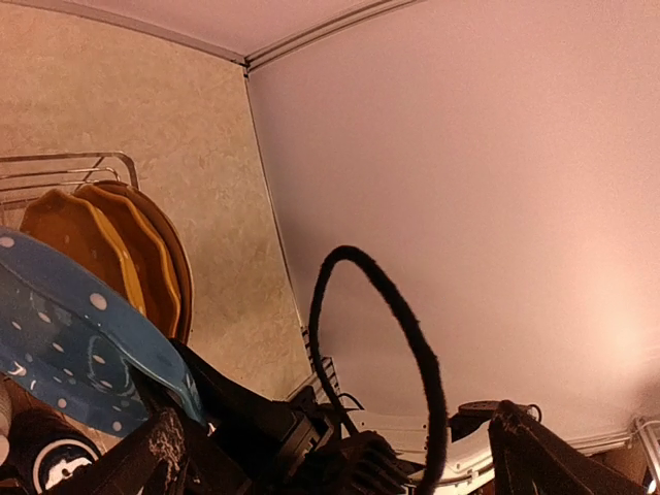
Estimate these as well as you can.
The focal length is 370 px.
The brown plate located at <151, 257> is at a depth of 0.262 m.
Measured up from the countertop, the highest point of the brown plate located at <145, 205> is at 0.204 m.
